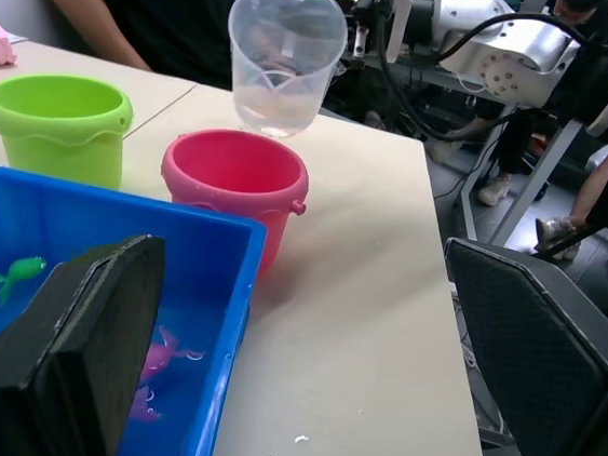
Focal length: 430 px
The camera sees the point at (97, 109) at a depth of 40 cm.
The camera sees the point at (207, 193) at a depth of 29 cm.
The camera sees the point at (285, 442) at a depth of 24 cm.
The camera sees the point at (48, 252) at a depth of 30 cm.
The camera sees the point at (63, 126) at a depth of 32 cm.
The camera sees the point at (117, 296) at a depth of 7 cm.
